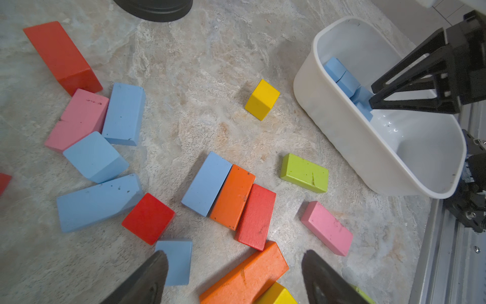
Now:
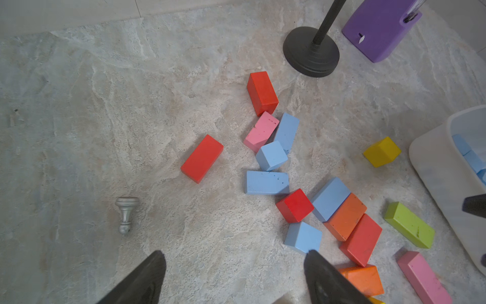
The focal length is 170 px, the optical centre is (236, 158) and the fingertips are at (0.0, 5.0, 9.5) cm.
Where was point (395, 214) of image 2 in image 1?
[287, 169]
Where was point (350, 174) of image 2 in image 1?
[234, 139]
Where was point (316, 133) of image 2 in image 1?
[180, 99]
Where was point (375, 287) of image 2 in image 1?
[278, 267]
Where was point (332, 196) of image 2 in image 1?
[208, 179]
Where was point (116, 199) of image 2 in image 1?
out of view
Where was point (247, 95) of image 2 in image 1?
[48, 70]
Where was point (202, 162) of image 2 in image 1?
out of view
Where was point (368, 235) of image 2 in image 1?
[261, 208]
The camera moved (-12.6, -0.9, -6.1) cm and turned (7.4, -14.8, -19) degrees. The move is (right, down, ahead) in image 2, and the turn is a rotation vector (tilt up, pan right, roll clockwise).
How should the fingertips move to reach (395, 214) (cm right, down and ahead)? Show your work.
Match in image 1: (287, 169)
Lens distortion: small
Corrected for the turn = (287, 169) rotated by (-7.4, 14.8, 19) degrees = (330, 220)
Parallax in x = 330 − 395 = -65 px
Pixels from centre = 330 − 236 = 94 px
Depth = (focal length × move right − pixels from centre × move ahead) / parallax = (170 × (-12.6) − 94 × (-6.1)) / (-65) = (-2142 − (-573.4)) / (-65) = -1568.6 / (-65) = 24.1 cm
Right of the camera ≈ 22.7 cm
Down from the camera ≈ 7.4 cm
Offset = (right, down, depth) − fingertips = (22.7, 7.4, 24.1) − (0.0, 5.0, 9.5) = (22.7, 2.4, 14.6) cm
Is that point where the fingertips would close? no
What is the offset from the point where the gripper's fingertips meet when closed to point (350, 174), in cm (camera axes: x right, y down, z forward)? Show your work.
Match in image 1: (234, 139)
Lens distortion: small
Corrected for the turn = (234, 139) rotated by (-7.4, 14.8, 19) degrees = (281, 168)
Parallax in x = 281 − 350 = -69 px
Pixels from centre = 281 − 236 = 45 px
Depth = (focal length × move right − pixels from centre × move ahead) / parallax = (170 × (-12.6) − 45 × (-6.1)) / (-69) = (-2142 − (-274.5)) / (-69) = -1867.5 / (-69) = 27.1 cm
Right of the camera ≈ 18.3 cm
Down from the camera ≈ 2.3 cm
Offset = (right, down, depth) − fingertips = (18.3, 2.3, 27.1) − (0.0, 5.0, 9.5) = (18.3, -2.7, 17.6) cm
Is that point where the fingertips would close? no
